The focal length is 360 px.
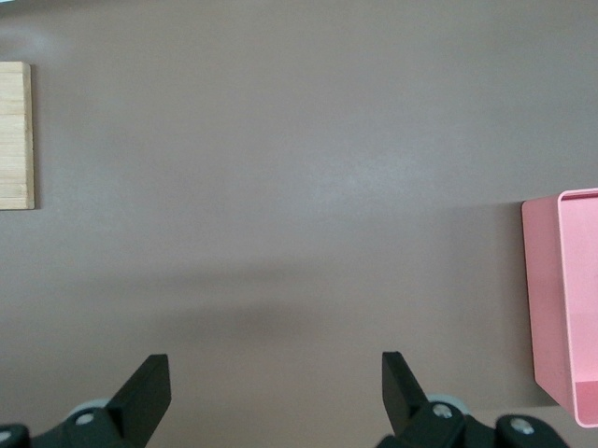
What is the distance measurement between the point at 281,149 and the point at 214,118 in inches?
4.82

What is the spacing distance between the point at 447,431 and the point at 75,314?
665mm

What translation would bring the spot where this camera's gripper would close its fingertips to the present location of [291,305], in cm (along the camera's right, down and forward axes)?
(-0.6, 7.2, 43.0)

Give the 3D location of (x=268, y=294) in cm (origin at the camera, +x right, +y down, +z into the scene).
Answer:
(-5.4, 11.3, 59.4)

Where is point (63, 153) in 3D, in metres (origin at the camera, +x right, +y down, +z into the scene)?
(-0.398, -0.121, 0.599)

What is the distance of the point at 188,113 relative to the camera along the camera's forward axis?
593 millimetres

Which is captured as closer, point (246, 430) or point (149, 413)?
point (149, 413)

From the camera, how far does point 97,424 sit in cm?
10.1

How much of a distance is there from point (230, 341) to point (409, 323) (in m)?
0.296

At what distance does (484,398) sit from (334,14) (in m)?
0.673

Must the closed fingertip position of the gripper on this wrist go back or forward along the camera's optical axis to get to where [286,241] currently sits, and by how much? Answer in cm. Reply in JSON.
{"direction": "forward", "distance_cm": 42.8}

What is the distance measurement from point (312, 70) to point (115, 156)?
1.165 ft

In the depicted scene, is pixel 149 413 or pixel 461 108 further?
pixel 461 108

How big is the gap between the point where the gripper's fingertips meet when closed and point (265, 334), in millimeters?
450

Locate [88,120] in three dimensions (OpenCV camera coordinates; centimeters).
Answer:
(-35.5, -17.5, 59.7)

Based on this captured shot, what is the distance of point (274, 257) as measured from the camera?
0.593 meters

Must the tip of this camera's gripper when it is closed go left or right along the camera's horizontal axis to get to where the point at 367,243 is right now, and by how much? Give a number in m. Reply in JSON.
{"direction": "right", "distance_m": 0.119}

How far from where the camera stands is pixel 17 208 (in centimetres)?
58.8

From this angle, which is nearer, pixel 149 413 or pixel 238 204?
pixel 149 413

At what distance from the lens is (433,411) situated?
0.104 meters

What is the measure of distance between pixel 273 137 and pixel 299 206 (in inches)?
4.75

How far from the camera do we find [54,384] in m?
0.605

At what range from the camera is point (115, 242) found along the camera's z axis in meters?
0.600

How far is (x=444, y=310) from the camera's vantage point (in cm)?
58.7

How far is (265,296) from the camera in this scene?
594mm
